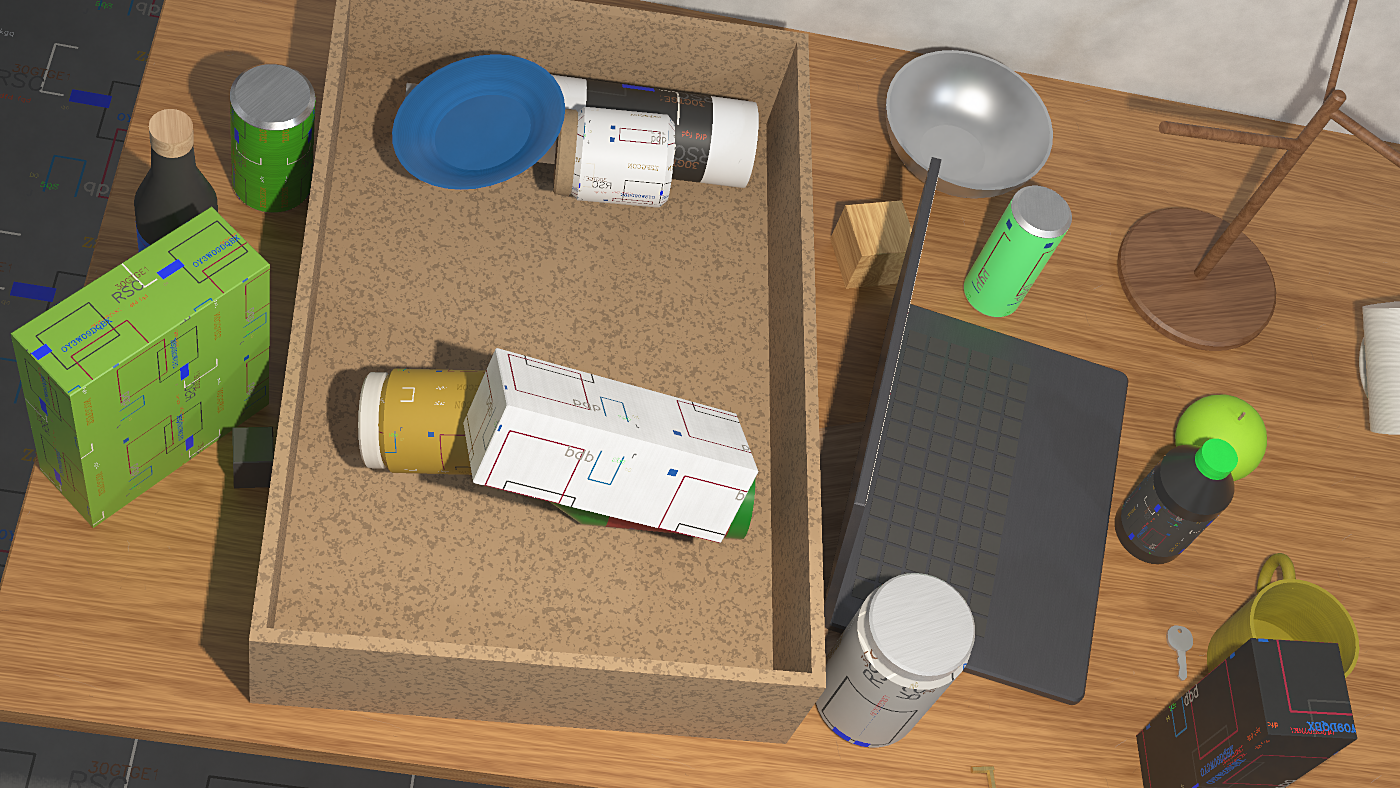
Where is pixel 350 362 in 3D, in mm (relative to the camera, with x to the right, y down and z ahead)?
(-281, -25, 1517)

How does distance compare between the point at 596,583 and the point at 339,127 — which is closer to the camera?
the point at 596,583

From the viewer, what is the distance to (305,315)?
1.396 m

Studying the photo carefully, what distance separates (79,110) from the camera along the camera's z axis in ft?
8.472

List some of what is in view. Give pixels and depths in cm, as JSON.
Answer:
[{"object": "laptop", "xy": [985, 485], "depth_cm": 156.7}, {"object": "can", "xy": [272, 137], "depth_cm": 148.2}]

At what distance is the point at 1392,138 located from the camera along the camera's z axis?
1871 mm

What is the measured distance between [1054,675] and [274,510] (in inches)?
24.47

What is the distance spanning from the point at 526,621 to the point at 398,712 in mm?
121

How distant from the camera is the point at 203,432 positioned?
143.3 centimetres

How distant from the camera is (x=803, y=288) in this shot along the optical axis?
1.498 metres

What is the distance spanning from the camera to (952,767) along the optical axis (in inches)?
57.15

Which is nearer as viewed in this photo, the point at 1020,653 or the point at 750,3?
the point at 1020,653

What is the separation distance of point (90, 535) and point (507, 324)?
373mm

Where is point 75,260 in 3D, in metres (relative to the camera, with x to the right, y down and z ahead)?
(-0.818, -0.175, 2.467)

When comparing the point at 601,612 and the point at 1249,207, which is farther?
the point at 1249,207

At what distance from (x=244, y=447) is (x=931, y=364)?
22.85 inches

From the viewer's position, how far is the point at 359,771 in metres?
2.209

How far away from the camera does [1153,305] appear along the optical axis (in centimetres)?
169.6
